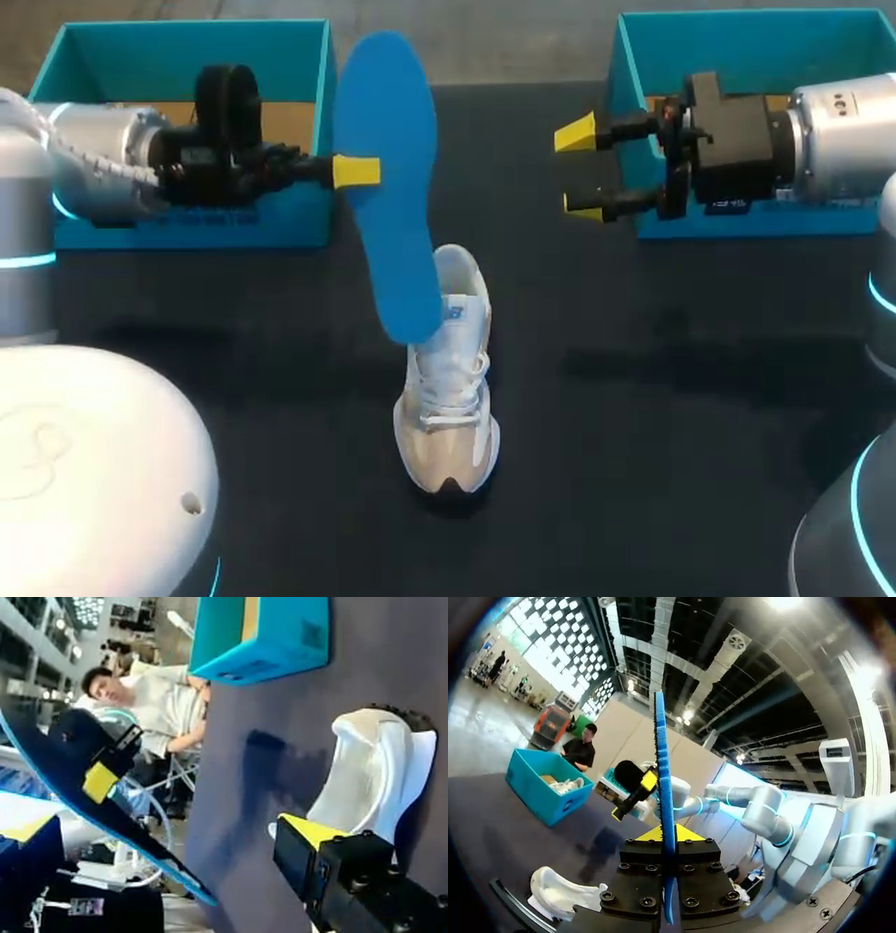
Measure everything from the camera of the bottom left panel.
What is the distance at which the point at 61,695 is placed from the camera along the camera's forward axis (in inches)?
284.75

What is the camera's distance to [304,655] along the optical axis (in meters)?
0.436

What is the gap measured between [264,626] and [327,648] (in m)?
0.123

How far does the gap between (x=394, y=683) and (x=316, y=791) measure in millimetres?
205

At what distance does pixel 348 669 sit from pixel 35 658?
8.739 metres

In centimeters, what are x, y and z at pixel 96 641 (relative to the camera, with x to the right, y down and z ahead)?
(-335.2, -325.8, 690.5)

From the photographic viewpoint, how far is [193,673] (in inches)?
27.37

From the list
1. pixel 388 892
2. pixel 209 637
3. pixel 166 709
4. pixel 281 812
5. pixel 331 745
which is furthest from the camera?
pixel 166 709

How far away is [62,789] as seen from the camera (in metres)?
0.210

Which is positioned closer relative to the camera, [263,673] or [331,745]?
[331,745]

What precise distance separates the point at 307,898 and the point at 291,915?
1.414 ft

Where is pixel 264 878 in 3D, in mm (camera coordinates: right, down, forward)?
(86, 225, 556)

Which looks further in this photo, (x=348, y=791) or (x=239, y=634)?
(x=239, y=634)

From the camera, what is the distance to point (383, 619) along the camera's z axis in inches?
13.20

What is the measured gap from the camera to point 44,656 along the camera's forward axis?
6805 mm

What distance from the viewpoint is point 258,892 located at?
1.863ft

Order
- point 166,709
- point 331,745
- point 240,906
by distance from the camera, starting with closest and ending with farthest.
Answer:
point 331,745
point 240,906
point 166,709

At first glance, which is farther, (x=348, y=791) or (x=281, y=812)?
(x=281, y=812)

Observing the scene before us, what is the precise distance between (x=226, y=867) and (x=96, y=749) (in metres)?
0.503

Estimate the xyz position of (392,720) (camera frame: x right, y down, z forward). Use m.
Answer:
(0.169, -0.035, 0.261)

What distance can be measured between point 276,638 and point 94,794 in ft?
1.073

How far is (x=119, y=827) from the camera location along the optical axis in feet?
0.811

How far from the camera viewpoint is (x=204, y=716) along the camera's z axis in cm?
156.9
